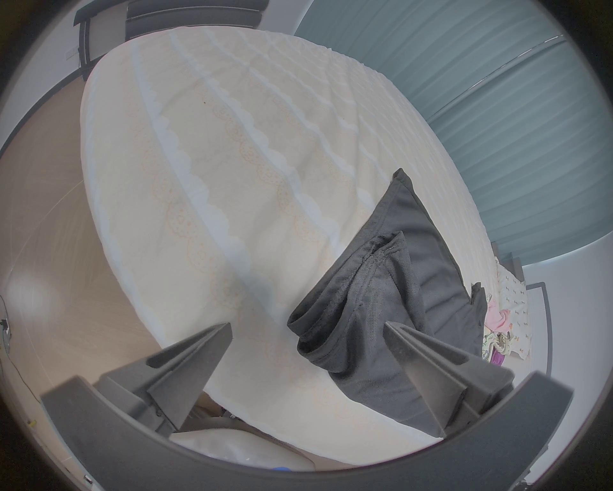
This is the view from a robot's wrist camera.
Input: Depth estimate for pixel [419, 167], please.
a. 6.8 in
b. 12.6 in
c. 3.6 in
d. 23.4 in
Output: b.
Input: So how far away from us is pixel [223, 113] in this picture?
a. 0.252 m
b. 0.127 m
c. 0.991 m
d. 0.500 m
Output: b.
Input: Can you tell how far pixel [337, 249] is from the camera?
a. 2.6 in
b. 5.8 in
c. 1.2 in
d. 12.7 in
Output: b.
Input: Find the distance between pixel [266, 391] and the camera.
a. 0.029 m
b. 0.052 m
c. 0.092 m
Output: c.
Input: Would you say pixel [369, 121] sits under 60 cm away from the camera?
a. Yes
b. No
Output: a.
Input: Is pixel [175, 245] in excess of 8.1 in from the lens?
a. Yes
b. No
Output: b.
